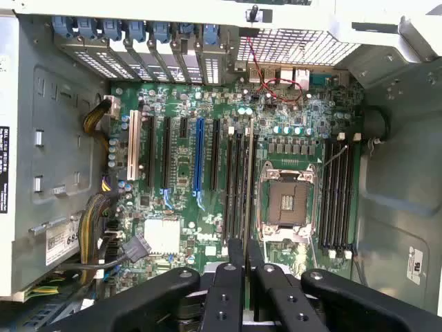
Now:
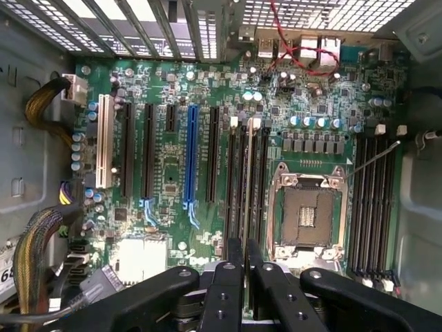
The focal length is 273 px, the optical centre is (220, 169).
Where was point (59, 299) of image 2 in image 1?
[103, 260]
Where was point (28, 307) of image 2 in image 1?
[87, 260]
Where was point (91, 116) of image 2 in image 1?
[123, 126]
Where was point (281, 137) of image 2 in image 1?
[267, 142]
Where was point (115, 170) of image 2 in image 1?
[142, 167]
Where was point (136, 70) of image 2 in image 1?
[157, 91]
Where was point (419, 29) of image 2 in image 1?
[362, 66]
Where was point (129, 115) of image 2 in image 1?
[152, 125]
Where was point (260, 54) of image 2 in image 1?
[250, 80]
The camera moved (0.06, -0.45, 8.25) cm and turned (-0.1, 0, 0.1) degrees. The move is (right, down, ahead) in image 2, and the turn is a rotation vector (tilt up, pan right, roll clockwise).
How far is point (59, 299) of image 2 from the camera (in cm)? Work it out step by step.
Match in image 1: (103, 260)
Lens distortion: small
Without the rotation = (103, 260) rotated by (0.1, 0, -0.1) degrees = (103, 260)
Disparity in x = 103 - 59 = 44 px
Pixels from centre = 103 - 220 = -117 px
Depth = (focal length * move right - pixels from centre * move ahead) / disparity = (273 * 0.06 - (-117) * 8.25) / 44 = (16.38 - (-965.25)) / 44 = 981.63 / 44 = 22.3 cm
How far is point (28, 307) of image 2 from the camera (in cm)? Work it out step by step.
Match in image 1: (87, 260)
Lens distortion: small
Without the rotation = (87, 260) rotated by (0.1, 0, -0.1) degrees = (87, 260)
Disparity in x = 87 - 28 = 59 px
Pixels from centre = 87 - 220 = -133 px
Depth = (focal length * move right - pixels from centre * move ahead) / disparity = (273 * 0.06 - (-133) * 8.25) / 59 = (16.38 - (-1097.25)) / 59 = 1113.63 / 59 = 18.9 cm
